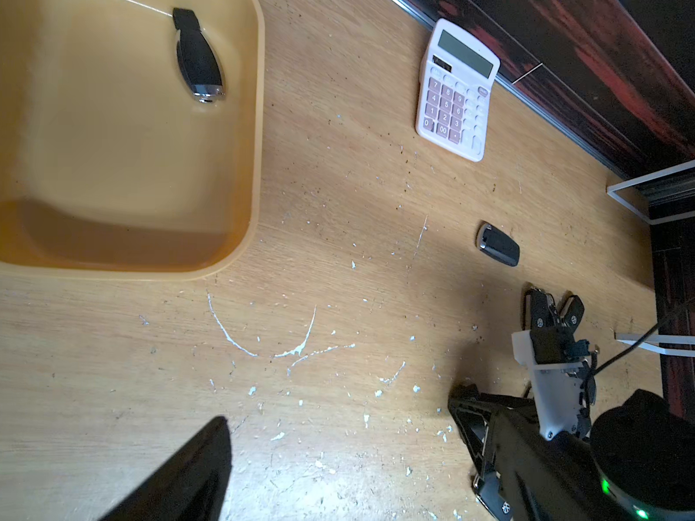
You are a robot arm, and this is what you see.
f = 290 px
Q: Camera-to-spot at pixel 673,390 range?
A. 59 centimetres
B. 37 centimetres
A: A
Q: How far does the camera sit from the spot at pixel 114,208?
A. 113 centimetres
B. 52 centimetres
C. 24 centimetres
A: C
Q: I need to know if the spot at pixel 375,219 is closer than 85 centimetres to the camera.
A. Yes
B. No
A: A
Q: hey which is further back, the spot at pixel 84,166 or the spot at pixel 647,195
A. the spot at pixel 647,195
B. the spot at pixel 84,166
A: A
